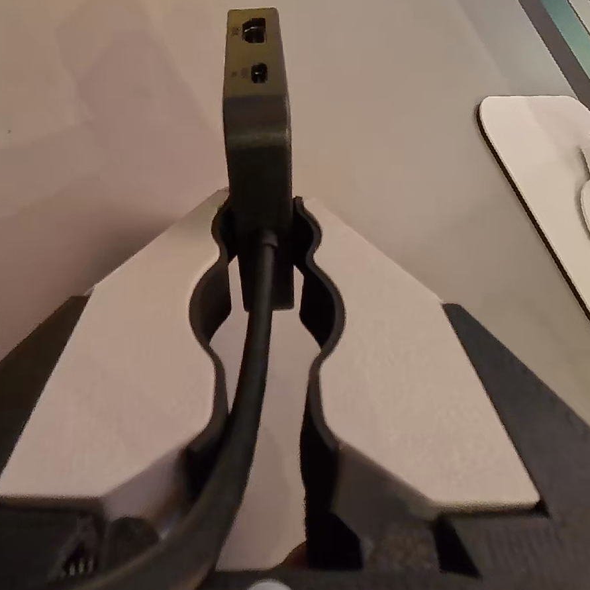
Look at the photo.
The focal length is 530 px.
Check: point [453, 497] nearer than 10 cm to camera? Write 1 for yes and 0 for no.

1

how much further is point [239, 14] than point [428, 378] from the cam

4.4 cm

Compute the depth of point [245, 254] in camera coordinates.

12.0 cm

